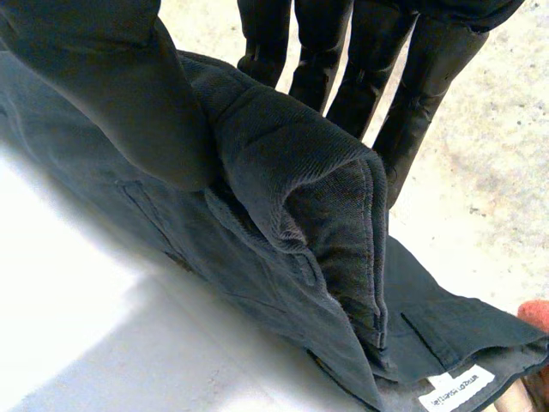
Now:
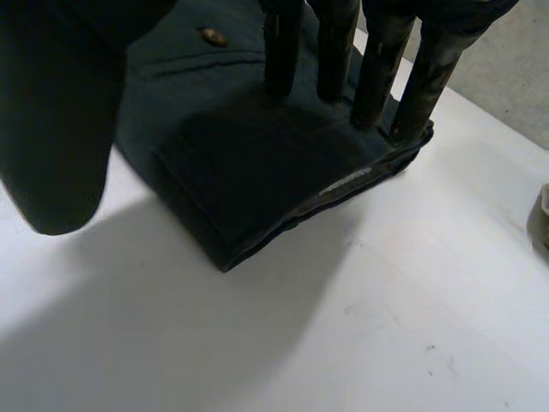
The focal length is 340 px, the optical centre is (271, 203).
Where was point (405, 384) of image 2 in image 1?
out of view
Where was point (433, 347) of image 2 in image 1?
out of view
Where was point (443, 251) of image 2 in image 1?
out of view
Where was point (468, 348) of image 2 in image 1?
out of view
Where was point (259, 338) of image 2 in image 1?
out of view
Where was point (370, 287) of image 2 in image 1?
out of view
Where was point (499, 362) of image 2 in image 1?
out of view
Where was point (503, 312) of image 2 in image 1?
out of view
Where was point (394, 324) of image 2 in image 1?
out of view
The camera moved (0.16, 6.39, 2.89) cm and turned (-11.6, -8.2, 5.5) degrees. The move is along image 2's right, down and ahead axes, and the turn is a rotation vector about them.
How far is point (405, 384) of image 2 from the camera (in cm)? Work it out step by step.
Same point in image 1: out of view, so can't triangulate
Depth by eye ~ 14.1 cm
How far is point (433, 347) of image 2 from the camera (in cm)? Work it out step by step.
Same point in image 1: out of view, so can't triangulate
Depth by eye ~ 16.0 cm
